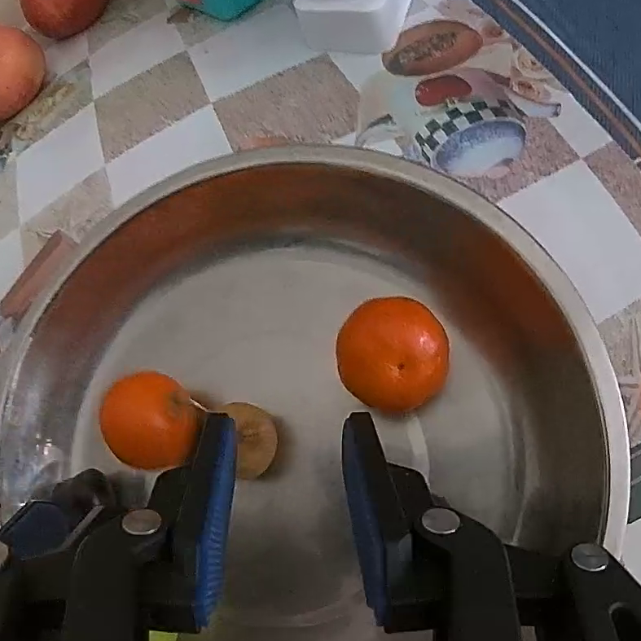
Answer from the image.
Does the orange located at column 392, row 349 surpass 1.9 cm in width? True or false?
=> True.
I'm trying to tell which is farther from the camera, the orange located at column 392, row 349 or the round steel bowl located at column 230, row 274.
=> The round steel bowl.
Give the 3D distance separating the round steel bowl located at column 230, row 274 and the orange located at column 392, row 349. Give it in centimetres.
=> Around 8.3 cm.
